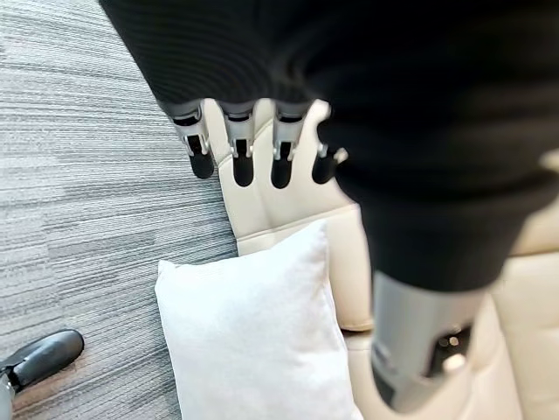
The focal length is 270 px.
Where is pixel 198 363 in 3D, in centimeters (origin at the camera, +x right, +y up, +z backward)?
(-14.9, -23.6, -47.1)

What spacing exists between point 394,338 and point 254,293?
1.128ft

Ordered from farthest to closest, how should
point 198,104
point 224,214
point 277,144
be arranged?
point 224,214, point 277,144, point 198,104

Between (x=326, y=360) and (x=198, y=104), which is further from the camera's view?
(x=326, y=360)

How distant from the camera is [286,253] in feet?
1.316

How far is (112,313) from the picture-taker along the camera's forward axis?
0.501 metres

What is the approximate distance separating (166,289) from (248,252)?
18.5cm

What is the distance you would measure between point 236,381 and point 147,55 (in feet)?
1.527

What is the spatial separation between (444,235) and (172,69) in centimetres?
7.9

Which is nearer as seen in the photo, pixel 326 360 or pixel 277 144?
pixel 277 144

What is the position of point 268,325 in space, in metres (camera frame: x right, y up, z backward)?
(-0.024, -0.141, -0.390)

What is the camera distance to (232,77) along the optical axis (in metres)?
0.076

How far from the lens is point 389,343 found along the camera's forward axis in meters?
0.079

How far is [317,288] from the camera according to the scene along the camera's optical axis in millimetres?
360

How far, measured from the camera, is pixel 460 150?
4.7cm

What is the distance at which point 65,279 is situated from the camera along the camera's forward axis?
49.3 cm

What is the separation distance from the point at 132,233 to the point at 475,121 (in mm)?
604

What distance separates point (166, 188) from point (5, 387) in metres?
0.415

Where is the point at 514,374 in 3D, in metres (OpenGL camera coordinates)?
(0.494, -0.321, -0.587)

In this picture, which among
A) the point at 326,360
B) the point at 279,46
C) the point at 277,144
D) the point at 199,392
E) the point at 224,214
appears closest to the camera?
the point at 279,46

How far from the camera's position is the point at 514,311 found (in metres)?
0.677

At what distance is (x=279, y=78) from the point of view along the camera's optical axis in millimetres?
71
